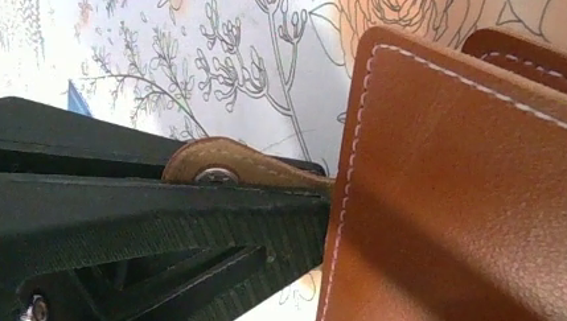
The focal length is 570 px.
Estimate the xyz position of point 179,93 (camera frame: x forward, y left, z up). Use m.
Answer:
(0.189, 0.035, 0.023)

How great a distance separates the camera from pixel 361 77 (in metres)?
0.10

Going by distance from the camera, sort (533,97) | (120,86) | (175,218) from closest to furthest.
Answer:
(533,97) < (175,218) < (120,86)

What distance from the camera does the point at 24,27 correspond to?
356mm

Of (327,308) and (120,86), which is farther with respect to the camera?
(120,86)

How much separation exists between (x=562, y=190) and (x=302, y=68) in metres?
0.07

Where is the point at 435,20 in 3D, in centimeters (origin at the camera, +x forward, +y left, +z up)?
(10.2, -2.7, 2.5)

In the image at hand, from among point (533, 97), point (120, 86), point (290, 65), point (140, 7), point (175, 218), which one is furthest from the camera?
point (120, 86)

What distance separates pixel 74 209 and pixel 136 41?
0.12 m

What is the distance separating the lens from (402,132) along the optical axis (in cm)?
9.1

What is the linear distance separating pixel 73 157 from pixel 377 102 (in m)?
0.06

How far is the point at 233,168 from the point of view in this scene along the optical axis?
4.53 inches

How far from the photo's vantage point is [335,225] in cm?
11.0

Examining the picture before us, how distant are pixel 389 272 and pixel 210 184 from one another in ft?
0.13

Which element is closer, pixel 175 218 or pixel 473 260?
pixel 473 260

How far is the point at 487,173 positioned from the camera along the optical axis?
8.0 cm

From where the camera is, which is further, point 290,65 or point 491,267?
point 290,65

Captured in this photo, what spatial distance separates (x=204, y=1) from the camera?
0.546 ft

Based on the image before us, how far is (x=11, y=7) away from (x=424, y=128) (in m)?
0.38

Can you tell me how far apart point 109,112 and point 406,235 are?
184 millimetres

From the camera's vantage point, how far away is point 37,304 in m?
0.11

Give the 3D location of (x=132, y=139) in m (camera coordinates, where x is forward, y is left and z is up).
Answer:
(0.122, 0.033, 0.005)

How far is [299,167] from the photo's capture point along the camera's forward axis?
12.8cm
